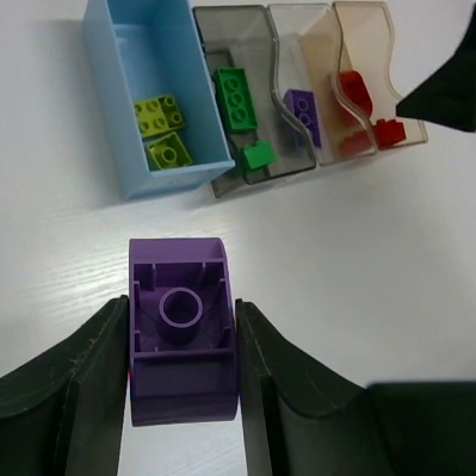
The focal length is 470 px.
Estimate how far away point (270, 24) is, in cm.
42.8
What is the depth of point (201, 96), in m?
0.391
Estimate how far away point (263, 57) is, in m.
0.460
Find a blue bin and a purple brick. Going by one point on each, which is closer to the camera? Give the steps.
Blue bin: at (143, 43), depth ~ 43.6 cm
Purple brick: at (183, 353), depth ~ 13.4 cm
Depths: 13.4 < 43.6
Closer to the camera: purple brick
